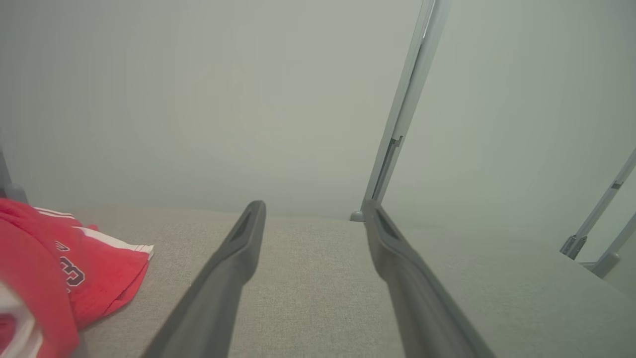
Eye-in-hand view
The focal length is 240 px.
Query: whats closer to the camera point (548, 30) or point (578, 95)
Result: point (548, 30)
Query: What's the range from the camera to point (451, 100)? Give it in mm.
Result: 703 mm
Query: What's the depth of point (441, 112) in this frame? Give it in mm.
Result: 715 mm
